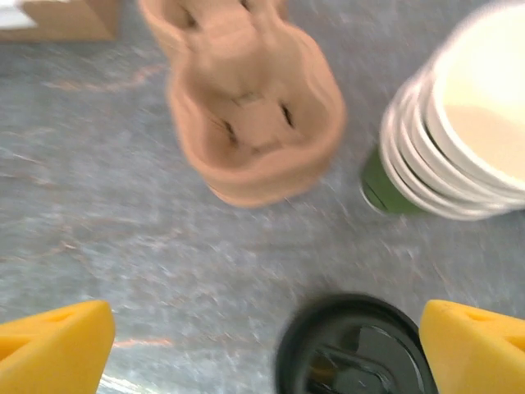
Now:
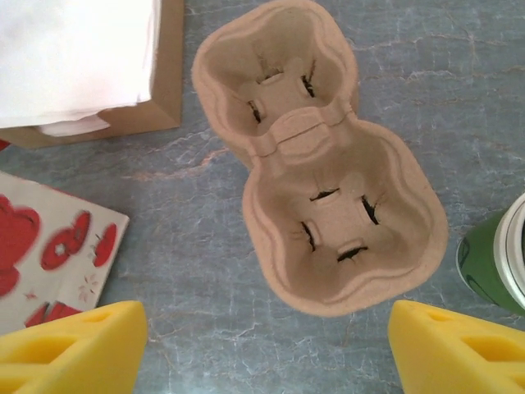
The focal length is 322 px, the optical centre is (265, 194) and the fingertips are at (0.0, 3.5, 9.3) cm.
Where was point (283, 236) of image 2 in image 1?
[205, 120]
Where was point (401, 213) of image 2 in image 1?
[311, 109]
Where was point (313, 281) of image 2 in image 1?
[230, 164]
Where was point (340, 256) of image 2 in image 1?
[256, 150]
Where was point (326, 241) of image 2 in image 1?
[245, 140]
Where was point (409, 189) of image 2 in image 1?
[317, 84]
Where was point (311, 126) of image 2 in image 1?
[240, 27]
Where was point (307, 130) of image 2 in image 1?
[236, 30]
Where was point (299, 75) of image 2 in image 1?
out of view
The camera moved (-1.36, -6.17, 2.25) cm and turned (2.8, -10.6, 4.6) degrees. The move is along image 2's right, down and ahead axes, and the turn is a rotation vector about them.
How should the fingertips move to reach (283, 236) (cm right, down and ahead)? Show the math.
In image 1: (205, 120)
Lens distortion: small
Corrected for the turn = (205, 120) rotated by (-2.8, 10.6, -4.6) degrees = (261, 140)
Disparity in y = 140 - 236 = -96 px
Pixels from centre = 140 - 194 = -54 px
Depth = (focal length * move down - pixels from centre * move ahead) / disparity = (322 * (-6.17) - (-54) * 2.25) / (-96) = (-1986.74 - (-121.5)) / (-96) = -1865.24 / (-96) = 19.4 cm
Right of the camera = (x - centre x) * depth / focal length = (283 - 265) * 19.4 / 322 = 1.1 cm
Down from the camera = (y - centre y) * depth / focal length = (236 - 194) * 19.4 / 322 = 2.5 cm
From the fingertips = (right, down, depth) - fingertips = (1.1, 2.5, 19.4) - (0.0, 3.5, 9.3) = (1.1, -1.0, 10.1) cm
If I closed now, would that point be between the fingertips? no
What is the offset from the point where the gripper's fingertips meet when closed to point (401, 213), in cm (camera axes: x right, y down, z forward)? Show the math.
In image 1: (311, 109)
Lens distortion: small
Corrected for the turn = (311, 109) rotated by (-2.8, 10.6, -4.6) degrees = (366, 116)
Disparity in y = 116 - 213 = -97 px
Pixels from centre = 116 - 194 = -78 px
Depth = (focal length * move down - pixels from centre * move ahead) / disparity = (322 * (-6.17) - (-78) * 2.25) / (-97) = (-1986.74 - (-175.5)) / (-97) = -1811.24 / (-97) = 18.7 cm
Right of the camera = (x - centre x) * depth / focal length = (401 - 265) * 18.7 / 322 = 7.9 cm
Down from the camera = (y - centre y) * depth / focal length = (213 - 194) * 18.7 / 322 = 1.1 cm
From the fingertips = (right, down, depth) - fingertips = (7.9, 1.1, 18.7) - (0.0, 3.5, 9.3) = (7.9, -2.4, 9.4) cm
If I closed now, would that point be between the fingertips? no
